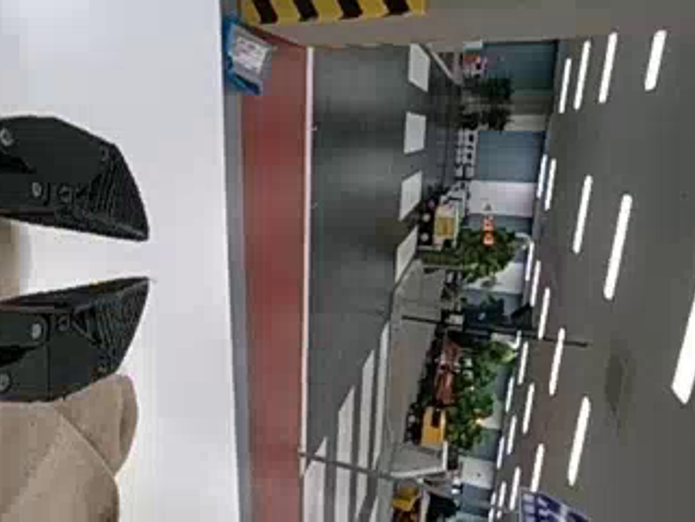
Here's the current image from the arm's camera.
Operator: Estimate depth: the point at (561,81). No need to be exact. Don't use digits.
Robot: One thousand one hundred eighty centimetres
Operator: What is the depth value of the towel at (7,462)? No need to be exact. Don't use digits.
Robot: Twenty-seven centimetres
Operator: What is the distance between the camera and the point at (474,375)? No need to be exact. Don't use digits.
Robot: One thousand two hundred nine centimetres
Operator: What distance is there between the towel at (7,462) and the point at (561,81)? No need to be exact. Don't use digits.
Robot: One thousand three hundred forty-eight centimetres
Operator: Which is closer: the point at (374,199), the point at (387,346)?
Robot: The point at (374,199)
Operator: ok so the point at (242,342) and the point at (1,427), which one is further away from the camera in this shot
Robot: The point at (242,342)
